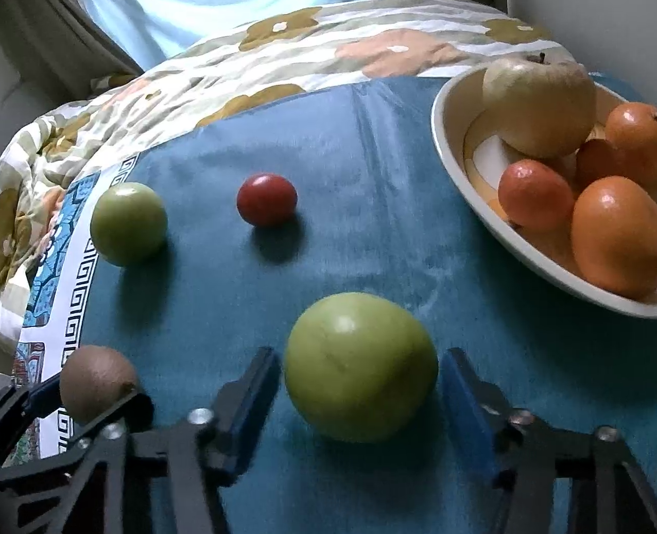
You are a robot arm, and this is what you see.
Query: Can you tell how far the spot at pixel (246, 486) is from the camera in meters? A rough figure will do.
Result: About 0.11 m
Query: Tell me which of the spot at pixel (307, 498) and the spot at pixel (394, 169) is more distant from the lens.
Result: The spot at pixel (394, 169)
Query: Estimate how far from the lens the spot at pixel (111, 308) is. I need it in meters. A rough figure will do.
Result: About 0.18 m
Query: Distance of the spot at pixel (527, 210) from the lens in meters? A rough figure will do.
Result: About 0.12 m
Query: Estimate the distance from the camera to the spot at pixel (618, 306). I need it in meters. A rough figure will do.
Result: About 0.08 m
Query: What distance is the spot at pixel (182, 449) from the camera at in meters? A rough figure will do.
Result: About 0.06 m
